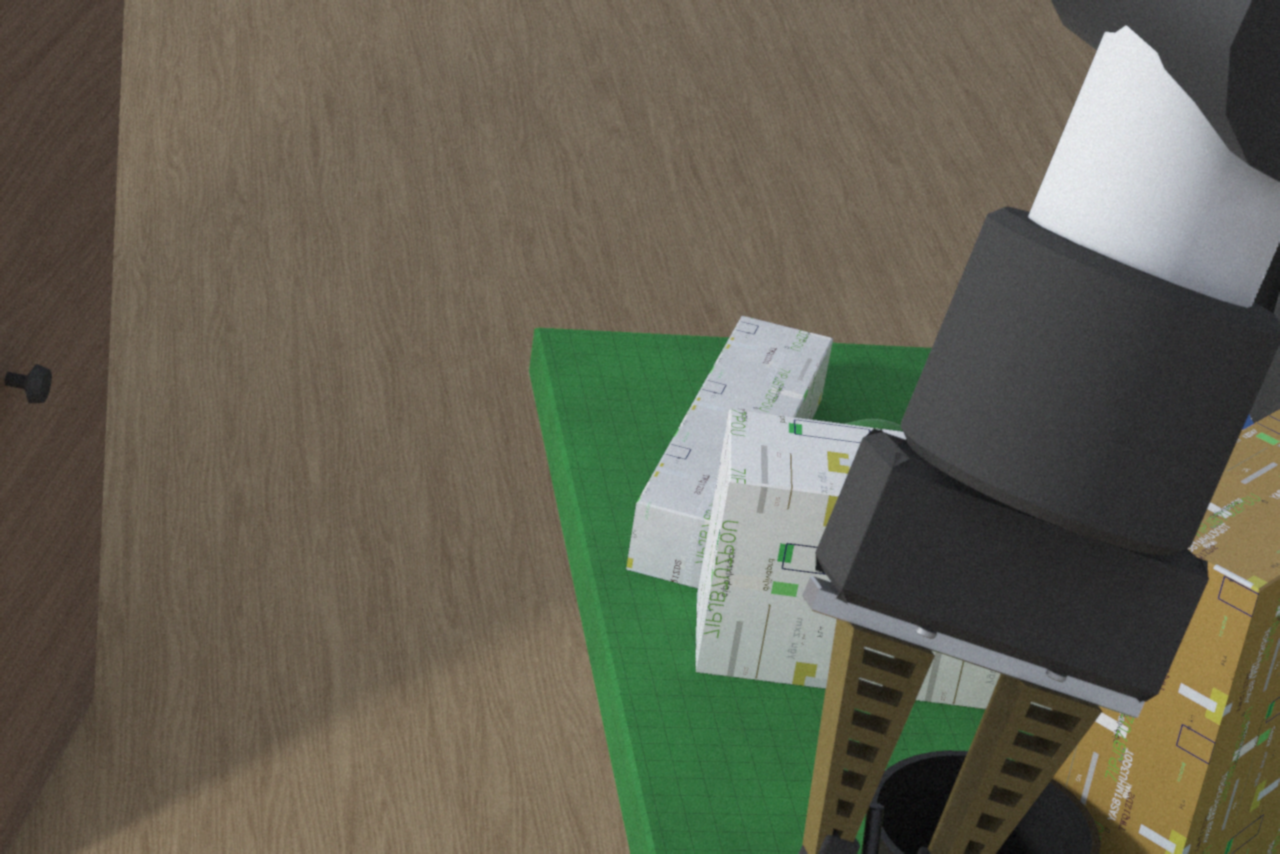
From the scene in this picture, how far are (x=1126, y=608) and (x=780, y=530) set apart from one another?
53.8cm

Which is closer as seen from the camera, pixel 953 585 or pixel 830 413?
pixel 953 585

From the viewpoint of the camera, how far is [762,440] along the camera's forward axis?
3.944 ft

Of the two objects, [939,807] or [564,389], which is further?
[564,389]

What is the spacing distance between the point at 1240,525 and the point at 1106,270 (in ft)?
1.230

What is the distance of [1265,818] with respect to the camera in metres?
1.031

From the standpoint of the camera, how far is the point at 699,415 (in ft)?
4.398

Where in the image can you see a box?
(692, 459)

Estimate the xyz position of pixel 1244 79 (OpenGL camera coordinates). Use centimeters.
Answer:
(12.8, 7.3, -58.8)

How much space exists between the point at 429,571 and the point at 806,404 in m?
1.228

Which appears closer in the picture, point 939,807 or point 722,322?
point 939,807

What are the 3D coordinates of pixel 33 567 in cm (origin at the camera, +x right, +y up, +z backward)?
(-45.2, -10.5, -207.0)

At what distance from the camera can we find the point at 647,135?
3.497 m

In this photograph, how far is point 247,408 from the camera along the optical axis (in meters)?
2.786

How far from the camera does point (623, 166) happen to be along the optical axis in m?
3.407

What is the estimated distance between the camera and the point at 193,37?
140.67 inches

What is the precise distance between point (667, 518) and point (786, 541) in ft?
0.311

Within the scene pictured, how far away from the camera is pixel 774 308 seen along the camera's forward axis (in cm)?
313.1
